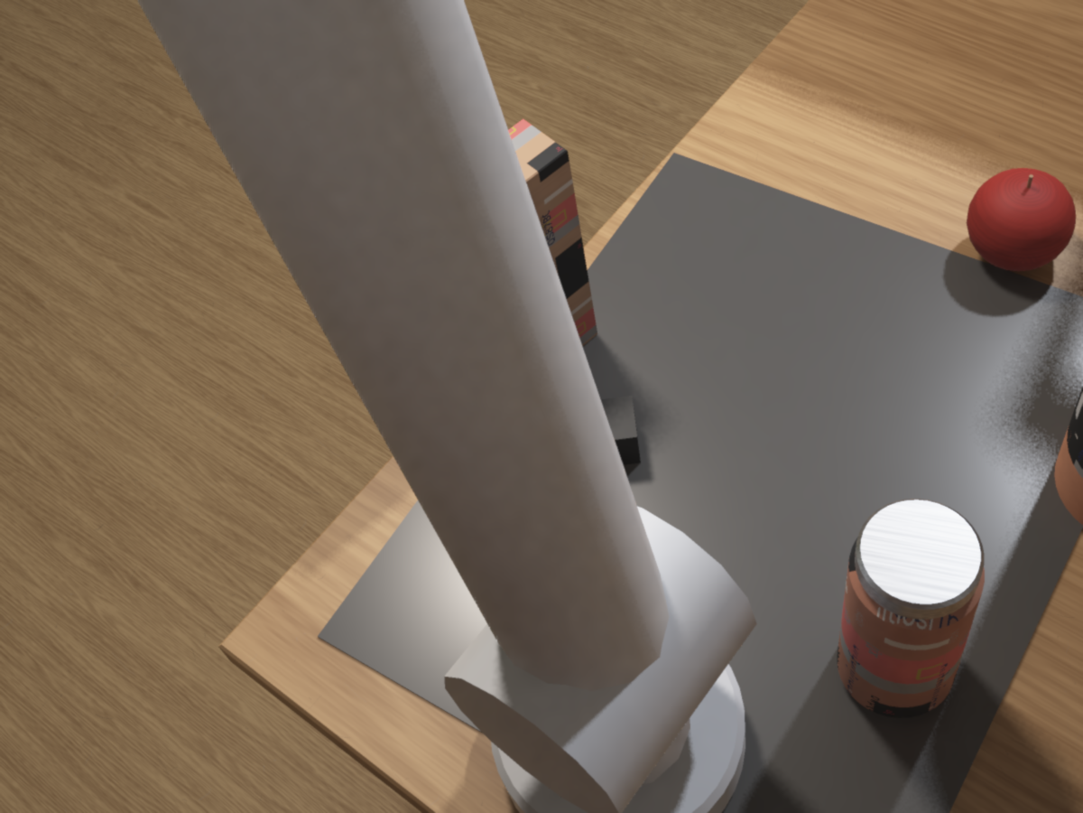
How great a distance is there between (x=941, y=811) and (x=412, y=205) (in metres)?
0.501

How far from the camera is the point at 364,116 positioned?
14.09 inches

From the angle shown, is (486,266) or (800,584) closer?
(486,266)

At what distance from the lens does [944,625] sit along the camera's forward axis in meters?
0.647

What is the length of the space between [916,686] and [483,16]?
1781mm

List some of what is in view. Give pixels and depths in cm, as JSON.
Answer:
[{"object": "jar", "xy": [909, 606], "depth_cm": 63.5}]

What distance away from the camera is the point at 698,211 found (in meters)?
0.975

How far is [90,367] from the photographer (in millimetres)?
1954

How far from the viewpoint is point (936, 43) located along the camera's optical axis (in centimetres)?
103.9

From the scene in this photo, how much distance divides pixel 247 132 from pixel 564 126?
1.776 meters

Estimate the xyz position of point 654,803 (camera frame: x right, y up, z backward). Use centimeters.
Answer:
(6.0, -20.9, -70.7)

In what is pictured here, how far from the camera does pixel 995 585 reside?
2.578ft

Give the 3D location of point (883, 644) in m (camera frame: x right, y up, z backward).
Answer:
(0.172, -0.119, -0.674)

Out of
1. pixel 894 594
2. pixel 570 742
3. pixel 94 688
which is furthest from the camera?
pixel 94 688

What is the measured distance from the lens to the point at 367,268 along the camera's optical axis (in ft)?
1.308

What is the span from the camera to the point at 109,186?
2159mm

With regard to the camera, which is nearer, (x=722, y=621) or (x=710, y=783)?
(x=722, y=621)

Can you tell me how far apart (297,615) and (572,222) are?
298mm
